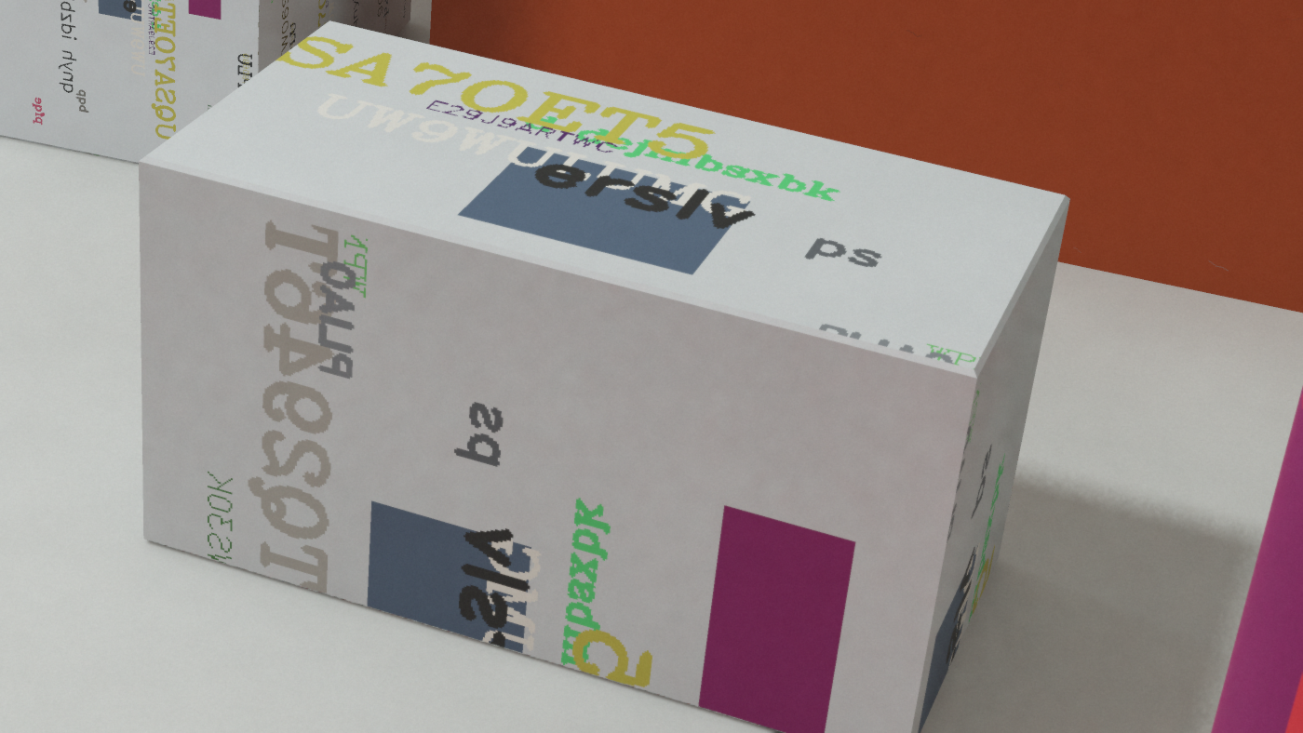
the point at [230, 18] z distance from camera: 518 mm
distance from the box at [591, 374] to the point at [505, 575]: 42 mm
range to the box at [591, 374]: 372 mm
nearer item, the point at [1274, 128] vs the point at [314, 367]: The point at [314, 367]
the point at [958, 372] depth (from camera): 350 mm
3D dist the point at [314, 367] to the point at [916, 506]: 98 mm
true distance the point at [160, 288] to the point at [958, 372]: 130 mm
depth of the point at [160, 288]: 393 mm
